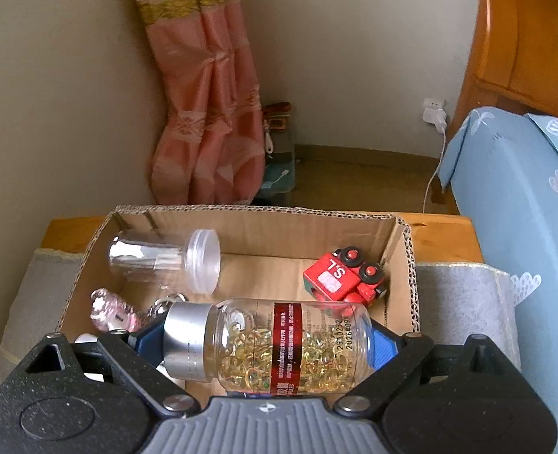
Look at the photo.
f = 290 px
> Nearer to camera: point (x=303, y=150), or point (x=213, y=179)?
Point (x=213, y=179).
> Work out how far point (x=399, y=126) is from the camera's viewpoint.
1.049 meters.
> What's the spatial distance between point (x=399, y=126) and point (x=172, y=89)?
0.827 meters.
> Give me the depth of point (x=411, y=330).
0.162 meters.
> Is point (x=429, y=127) nearer the camera than point (x=172, y=89) is? Write 1 for yes and 0 for no.
0
